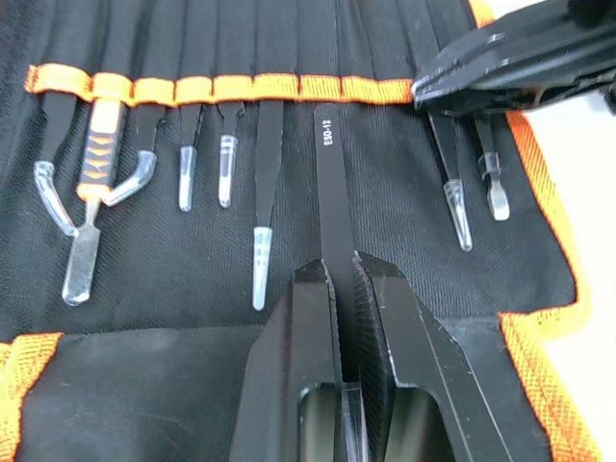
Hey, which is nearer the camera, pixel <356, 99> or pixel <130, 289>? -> pixel <130, 289>
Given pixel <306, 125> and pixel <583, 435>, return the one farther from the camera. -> pixel <306, 125>
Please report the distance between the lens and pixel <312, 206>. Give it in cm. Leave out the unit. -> 13.6
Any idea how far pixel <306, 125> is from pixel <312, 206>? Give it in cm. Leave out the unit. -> 3.6
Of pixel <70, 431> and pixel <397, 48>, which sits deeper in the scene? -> pixel <397, 48>
